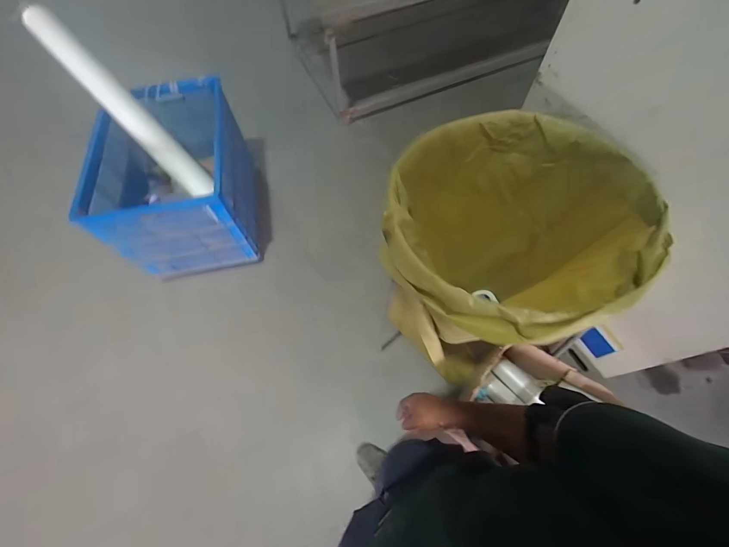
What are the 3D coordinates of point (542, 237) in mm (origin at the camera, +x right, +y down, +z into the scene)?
(611, -122, 1093)

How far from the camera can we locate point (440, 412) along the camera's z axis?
57.7 centimetres

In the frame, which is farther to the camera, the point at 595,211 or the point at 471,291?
the point at 471,291

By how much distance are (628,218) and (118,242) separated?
178.8 centimetres

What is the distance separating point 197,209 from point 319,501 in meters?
1.325

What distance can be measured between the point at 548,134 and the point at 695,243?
483 mm

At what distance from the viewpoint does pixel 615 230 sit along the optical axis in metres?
0.776

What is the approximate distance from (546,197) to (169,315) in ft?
5.881

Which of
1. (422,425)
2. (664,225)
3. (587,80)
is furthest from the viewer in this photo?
(587,80)

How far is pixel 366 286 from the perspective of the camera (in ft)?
6.921

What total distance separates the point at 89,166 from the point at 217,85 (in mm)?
671

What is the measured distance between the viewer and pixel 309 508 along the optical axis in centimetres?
131.3

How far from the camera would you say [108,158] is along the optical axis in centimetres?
145.8

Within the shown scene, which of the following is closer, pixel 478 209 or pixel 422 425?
pixel 422 425

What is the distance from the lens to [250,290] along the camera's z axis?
1.891 meters

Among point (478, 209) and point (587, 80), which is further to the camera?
point (478, 209)

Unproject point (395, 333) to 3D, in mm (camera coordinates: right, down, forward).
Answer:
(143, 279, 1477)

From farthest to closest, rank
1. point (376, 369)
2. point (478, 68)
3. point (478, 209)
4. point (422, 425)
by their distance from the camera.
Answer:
point (478, 68) > point (376, 369) > point (478, 209) > point (422, 425)

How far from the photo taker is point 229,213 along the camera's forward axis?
1389 mm

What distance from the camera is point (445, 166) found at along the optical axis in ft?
3.434

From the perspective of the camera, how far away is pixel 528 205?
1037mm

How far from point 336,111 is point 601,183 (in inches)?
68.90

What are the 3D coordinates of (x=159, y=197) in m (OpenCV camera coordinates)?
(-0.873, -0.322, 1.354)
